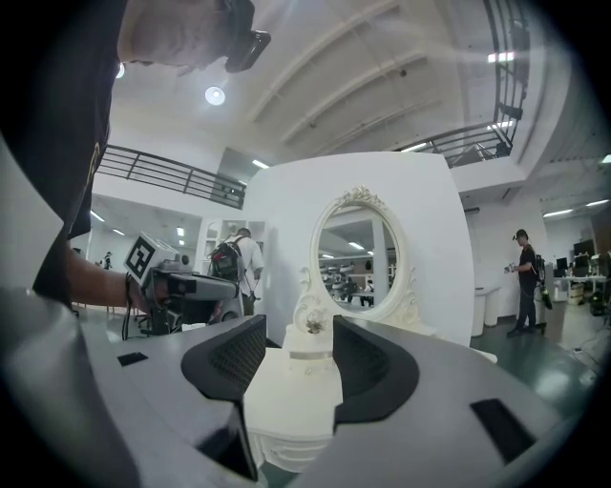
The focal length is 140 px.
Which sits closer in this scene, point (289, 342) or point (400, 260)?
point (289, 342)

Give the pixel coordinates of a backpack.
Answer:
(232, 261)

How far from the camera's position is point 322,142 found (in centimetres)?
434.7

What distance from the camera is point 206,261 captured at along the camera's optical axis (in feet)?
6.17

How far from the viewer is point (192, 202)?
2.91m

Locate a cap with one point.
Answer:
(521, 233)

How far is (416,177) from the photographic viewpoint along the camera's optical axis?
2.924 ft

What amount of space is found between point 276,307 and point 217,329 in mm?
1859

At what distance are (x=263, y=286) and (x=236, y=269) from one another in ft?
2.84

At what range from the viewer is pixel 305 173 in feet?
6.36

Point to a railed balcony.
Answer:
[171,177]

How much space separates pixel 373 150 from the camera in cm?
435.0

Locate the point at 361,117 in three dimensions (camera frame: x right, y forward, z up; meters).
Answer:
(1.825, 3.556, 4.002)

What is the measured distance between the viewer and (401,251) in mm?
706

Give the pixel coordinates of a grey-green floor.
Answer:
(563, 358)

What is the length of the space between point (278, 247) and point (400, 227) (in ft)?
5.10

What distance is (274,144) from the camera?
428.8cm

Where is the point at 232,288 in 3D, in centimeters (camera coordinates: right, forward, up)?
(-11.2, 20.7, -7.1)

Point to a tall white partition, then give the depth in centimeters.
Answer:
(281, 224), 205.1 centimeters

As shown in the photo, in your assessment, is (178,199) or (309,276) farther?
(178,199)

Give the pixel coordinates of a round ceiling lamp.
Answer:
(213, 95)

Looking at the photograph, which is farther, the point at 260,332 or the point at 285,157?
the point at 285,157

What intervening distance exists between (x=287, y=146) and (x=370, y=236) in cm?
496.3
